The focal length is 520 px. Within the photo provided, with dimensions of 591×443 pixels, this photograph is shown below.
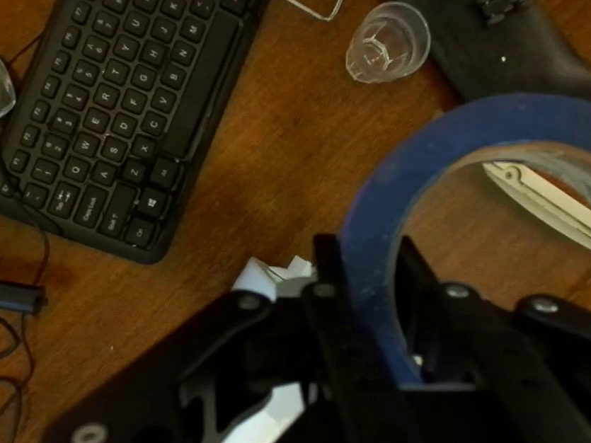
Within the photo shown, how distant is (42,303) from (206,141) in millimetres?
163

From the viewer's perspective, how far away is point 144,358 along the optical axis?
0.328 ft

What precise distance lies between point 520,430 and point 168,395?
5.7cm

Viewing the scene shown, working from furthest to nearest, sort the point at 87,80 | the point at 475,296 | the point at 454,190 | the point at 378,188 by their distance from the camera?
1. the point at 454,190
2. the point at 87,80
3. the point at 378,188
4. the point at 475,296

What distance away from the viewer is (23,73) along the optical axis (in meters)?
0.366

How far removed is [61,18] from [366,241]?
312 mm

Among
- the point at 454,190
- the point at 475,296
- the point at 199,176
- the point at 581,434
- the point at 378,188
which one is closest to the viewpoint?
the point at 581,434

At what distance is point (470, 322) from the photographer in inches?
4.49

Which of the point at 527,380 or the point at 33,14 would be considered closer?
the point at 527,380

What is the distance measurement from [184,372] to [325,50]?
36.2 cm

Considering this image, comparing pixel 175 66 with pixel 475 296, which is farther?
pixel 175 66

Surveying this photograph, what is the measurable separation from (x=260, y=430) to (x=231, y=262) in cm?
13.0

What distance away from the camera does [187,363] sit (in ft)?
0.323

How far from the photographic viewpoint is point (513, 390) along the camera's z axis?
8.9cm

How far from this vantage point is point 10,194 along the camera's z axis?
35.0 centimetres

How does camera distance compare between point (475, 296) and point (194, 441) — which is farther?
point (475, 296)

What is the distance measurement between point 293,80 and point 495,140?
280mm

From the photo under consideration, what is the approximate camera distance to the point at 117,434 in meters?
0.082

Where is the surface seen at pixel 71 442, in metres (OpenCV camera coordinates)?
(-0.035, 0.034, 0.079)

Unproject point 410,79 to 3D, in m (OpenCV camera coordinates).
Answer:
(0.093, -0.116, 0.429)

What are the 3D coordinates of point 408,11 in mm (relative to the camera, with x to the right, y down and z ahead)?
(82, -153, 382)

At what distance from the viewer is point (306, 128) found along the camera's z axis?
1.363 ft

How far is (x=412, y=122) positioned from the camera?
432 mm
